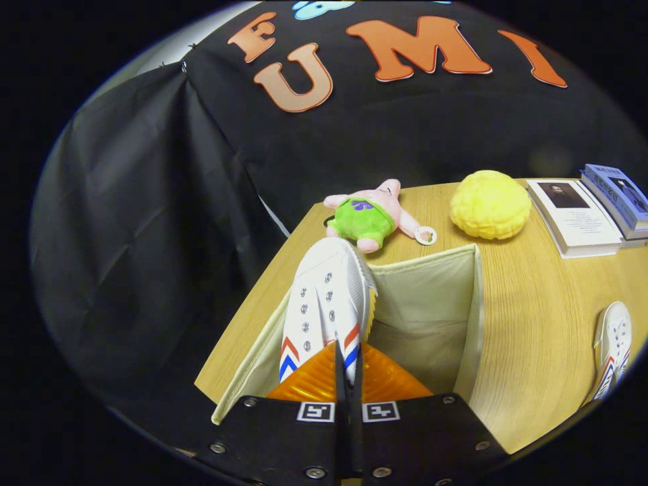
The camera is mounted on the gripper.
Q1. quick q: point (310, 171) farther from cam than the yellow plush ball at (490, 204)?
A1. yes

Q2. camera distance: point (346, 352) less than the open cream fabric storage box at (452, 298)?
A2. yes

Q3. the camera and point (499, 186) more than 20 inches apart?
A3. no

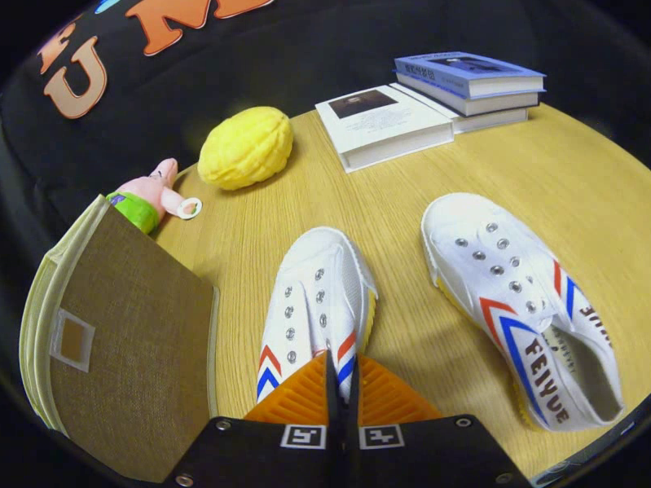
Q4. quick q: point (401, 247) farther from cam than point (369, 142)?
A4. no

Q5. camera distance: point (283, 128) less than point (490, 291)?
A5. no

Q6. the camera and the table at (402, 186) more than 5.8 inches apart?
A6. yes

